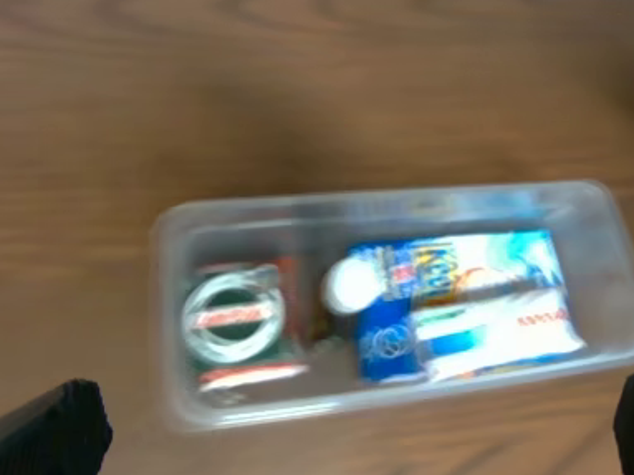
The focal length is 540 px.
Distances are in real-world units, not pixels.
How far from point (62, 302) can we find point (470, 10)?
19.10 inches

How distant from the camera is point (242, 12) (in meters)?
0.521

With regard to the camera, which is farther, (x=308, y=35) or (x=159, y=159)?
(x=308, y=35)

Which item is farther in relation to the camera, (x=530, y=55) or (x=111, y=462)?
(x=530, y=55)

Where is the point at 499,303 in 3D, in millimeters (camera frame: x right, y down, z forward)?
(132, 48, 385)

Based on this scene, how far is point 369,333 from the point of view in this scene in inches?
15.56

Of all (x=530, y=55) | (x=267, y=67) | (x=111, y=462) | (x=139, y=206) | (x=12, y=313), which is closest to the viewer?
(x=111, y=462)

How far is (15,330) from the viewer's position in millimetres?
399

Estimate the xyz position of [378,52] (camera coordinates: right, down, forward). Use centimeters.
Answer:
(6.1, -18.5, 52.7)

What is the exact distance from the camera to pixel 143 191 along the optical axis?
446 millimetres

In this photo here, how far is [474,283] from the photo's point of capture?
420 mm

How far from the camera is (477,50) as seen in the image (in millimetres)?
546

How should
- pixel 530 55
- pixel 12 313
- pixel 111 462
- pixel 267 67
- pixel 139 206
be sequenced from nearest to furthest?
1. pixel 111 462
2. pixel 12 313
3. pixel 139 206
4. pixel 267 67
5. pixel 530 55

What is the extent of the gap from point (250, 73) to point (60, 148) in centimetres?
17.5

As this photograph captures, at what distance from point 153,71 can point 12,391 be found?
281 millimetres

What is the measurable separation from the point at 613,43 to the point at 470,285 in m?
0.368

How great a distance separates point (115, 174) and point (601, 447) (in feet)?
1.481

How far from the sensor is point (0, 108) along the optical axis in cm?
45.5

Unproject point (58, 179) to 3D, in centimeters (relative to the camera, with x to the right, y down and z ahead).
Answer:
(-20.7, -4.7, 44.0)

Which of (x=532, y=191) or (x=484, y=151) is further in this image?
(x=484, y=151)

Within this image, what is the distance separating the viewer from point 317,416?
404 millimetres

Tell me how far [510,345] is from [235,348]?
0.626 feet

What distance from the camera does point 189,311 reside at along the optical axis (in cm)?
35.2
